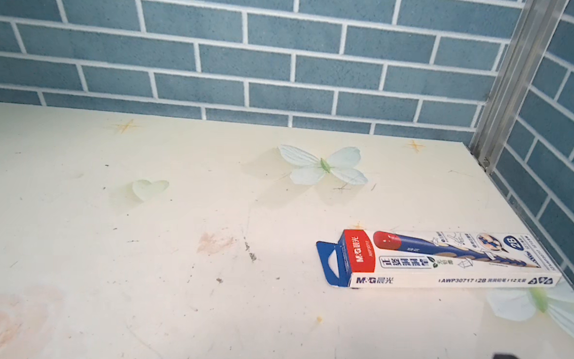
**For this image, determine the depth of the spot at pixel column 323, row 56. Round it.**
44cm.

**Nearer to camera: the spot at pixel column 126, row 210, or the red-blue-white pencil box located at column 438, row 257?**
The red-blue-white pencil box located at column 438, row 257.

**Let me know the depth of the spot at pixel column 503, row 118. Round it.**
43cm.

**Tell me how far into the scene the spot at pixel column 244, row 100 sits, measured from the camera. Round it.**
48cm.

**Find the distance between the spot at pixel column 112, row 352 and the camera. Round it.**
21cm.

